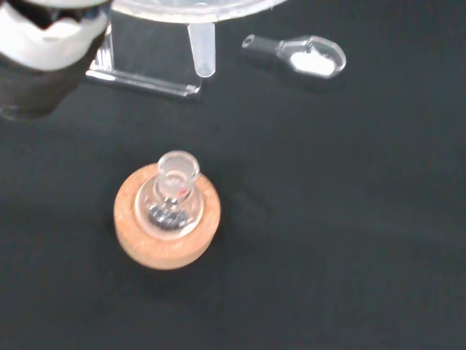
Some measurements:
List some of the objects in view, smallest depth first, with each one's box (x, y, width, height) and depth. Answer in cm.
- glass round-bottom flask: [135, 151, 69, 89]; 30.6 cm
- cork ring stand: [114, 163, 107, 107]; 31.8 cm
- clear glass stand: [86, 24, 115, 74]; 41.0 cm

